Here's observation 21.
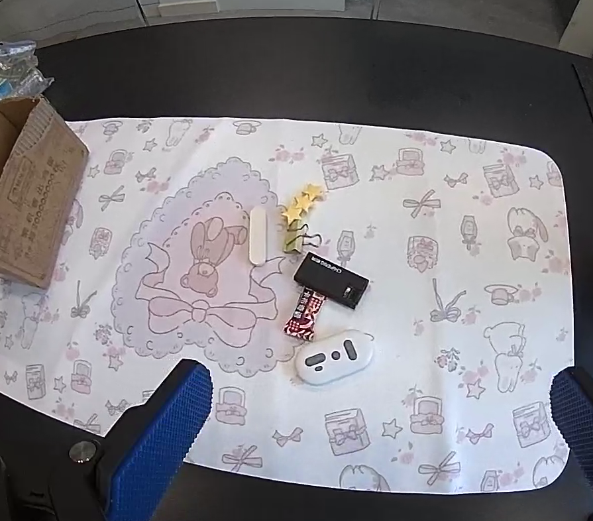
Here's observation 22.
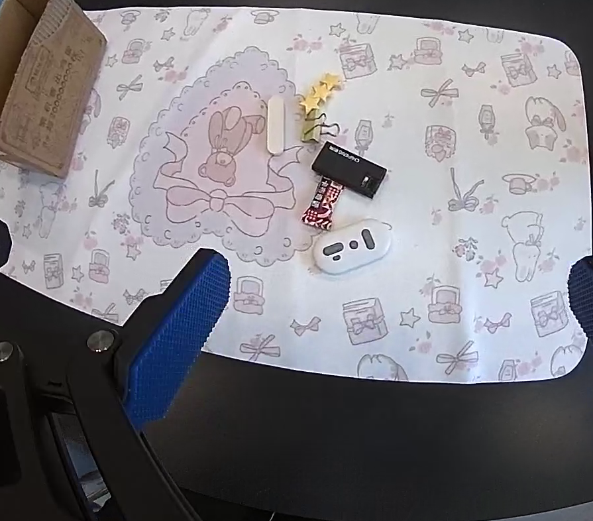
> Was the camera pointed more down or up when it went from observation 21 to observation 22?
Down
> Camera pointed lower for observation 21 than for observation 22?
No
